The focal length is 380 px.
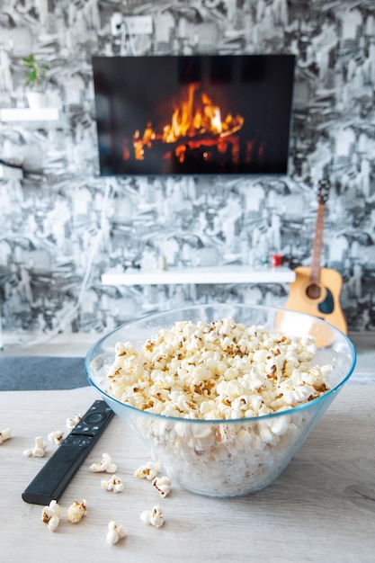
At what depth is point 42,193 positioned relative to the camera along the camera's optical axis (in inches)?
92.5

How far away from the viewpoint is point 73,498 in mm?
481

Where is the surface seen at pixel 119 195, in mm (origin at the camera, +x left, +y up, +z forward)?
(422, 530, 2342)

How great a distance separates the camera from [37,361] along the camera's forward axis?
159cm

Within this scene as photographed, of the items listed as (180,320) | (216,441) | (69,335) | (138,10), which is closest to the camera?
(216,441)

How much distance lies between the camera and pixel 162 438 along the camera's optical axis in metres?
0.44

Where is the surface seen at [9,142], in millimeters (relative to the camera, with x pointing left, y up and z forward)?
(1073, 837, 2285)

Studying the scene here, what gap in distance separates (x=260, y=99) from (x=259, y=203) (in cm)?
58

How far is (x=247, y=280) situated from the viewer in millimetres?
2135

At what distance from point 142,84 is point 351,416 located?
207cm

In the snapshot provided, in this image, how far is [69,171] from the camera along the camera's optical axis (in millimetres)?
2318

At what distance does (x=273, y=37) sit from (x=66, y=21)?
1186 millimetres

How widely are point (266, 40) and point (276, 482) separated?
7.70 ft

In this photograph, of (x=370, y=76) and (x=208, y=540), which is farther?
(x=370, y=76)

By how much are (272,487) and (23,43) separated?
8.51 ft

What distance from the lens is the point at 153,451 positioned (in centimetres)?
48

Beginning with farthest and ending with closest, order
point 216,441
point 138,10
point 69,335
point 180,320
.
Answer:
point 69,335
point 138,10
point 180,320
point 216,441

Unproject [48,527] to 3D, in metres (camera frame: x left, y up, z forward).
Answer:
(0.16, -0.28, 0.44)

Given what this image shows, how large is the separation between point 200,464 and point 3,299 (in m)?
2.39

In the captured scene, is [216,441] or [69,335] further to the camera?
[69,335]

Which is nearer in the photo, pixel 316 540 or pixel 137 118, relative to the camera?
pixel 316 540

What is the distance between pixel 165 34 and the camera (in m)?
2.16

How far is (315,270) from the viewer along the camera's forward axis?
220 cm
